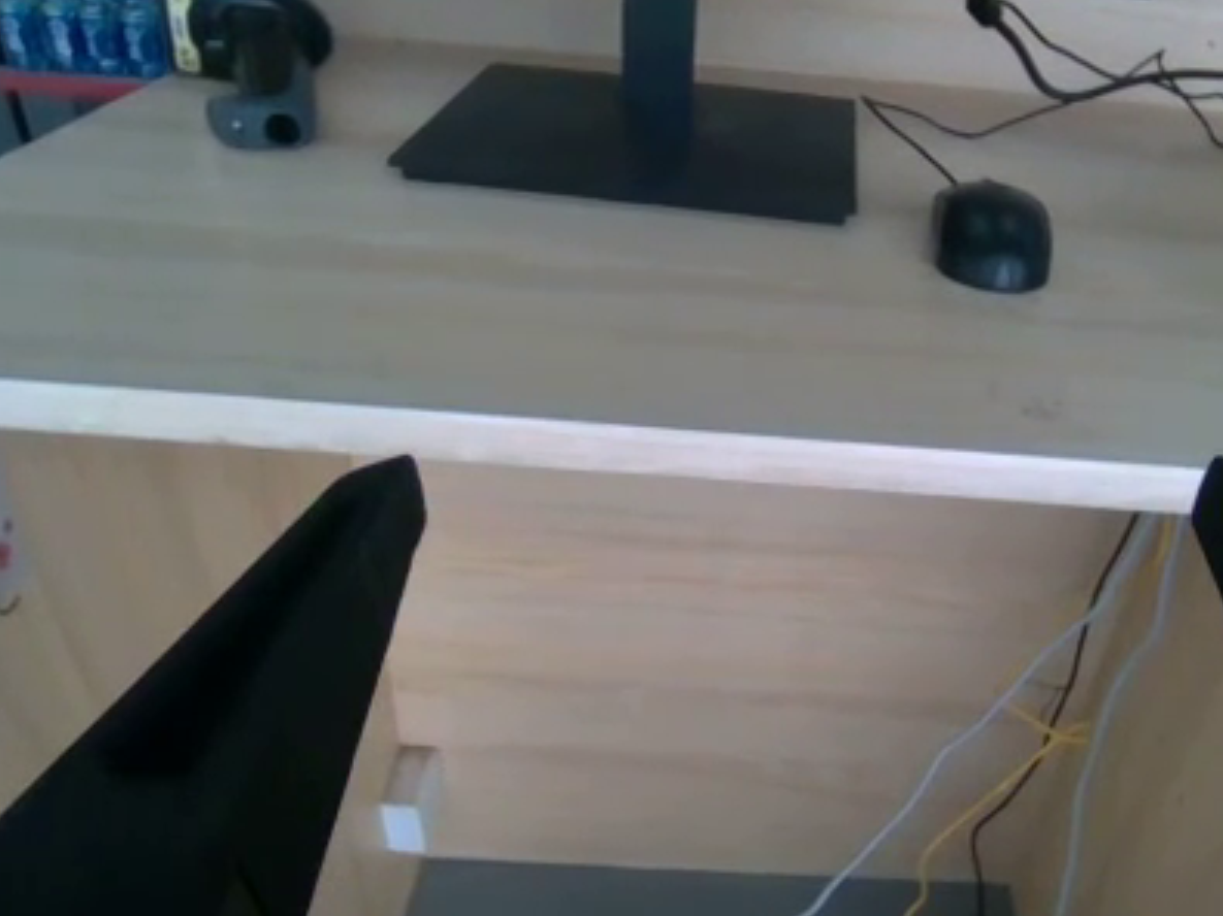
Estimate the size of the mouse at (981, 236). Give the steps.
True span: about 5.1 cm
Edge pixels: (933, 236), (1051, 236)
Span in the image = 1051 - 933 = 118 px
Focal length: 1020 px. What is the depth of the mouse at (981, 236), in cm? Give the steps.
Depth = focal length * true span / span in the image = 1020 * 5.1 / 118 = 44.1 cm
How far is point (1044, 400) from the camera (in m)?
0.366
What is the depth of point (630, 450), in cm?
32.9
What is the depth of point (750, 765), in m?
1.133
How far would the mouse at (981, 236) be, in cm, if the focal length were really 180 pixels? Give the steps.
Depth = focal length * true span / span in the image = 180 * 5.1 / 118 = 7.8 cm
